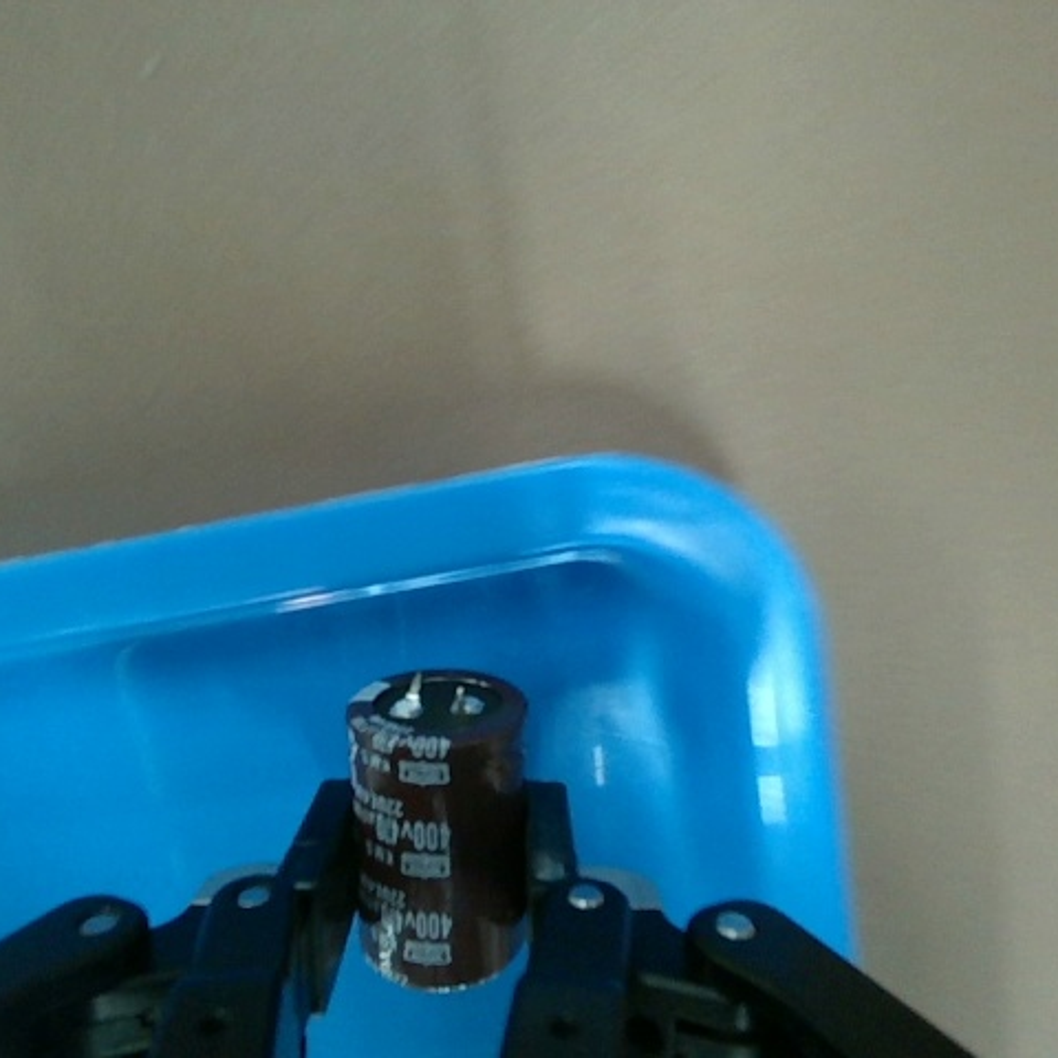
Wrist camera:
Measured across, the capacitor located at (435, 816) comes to 1.1 in.
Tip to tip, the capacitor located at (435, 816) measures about 2.0 in.
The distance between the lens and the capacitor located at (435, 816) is 5.0 in.
